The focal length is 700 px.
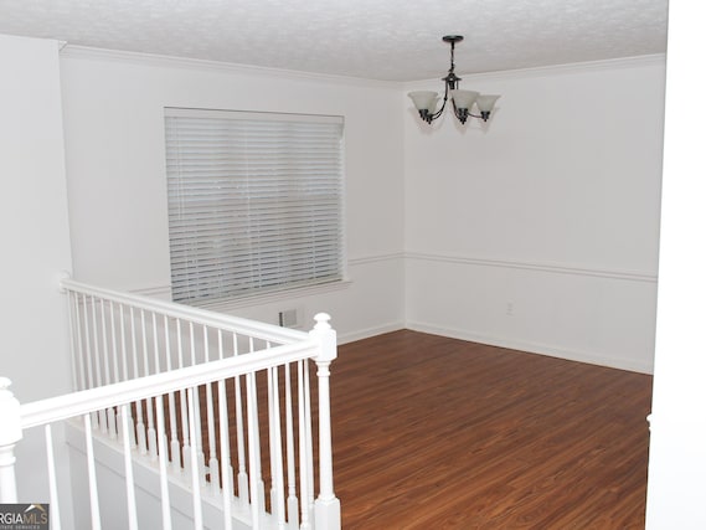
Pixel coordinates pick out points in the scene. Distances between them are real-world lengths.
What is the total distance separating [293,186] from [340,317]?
53.1 inches

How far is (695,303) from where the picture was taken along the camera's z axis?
1825 millimetres

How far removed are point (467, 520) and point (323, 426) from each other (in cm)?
110

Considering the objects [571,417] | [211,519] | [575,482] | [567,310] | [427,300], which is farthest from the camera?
[427,300]

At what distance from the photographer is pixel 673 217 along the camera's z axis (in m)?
1.84

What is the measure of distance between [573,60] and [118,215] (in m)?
3.63

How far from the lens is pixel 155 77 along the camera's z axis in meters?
5.07

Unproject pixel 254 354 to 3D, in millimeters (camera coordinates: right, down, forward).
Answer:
(-325, 297, 2320)

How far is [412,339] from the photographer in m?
6.76

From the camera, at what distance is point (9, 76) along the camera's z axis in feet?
13.5

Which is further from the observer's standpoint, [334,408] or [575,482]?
[334,408]

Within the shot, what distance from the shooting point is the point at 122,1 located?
3369mm

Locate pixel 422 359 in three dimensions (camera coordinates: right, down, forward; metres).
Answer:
(0.60, 0.82, 6.04)

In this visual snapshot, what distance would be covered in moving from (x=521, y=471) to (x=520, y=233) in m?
2.85

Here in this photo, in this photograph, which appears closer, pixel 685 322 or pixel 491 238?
pixel 685 322

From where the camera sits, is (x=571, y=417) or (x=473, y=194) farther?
(x=473, y=194)

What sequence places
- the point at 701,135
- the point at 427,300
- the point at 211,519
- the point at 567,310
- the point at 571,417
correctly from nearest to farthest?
the point at 701,135
the point at 211,519
the point at 571,417
the point at 567,310
the point at 427,300

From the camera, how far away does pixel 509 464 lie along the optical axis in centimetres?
386

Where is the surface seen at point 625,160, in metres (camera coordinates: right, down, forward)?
(2.16, -0.82, 5.46)

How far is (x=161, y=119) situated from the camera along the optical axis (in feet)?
16.9

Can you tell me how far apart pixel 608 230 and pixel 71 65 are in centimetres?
420

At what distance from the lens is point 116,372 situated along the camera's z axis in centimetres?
368

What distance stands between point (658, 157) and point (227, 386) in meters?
3.71
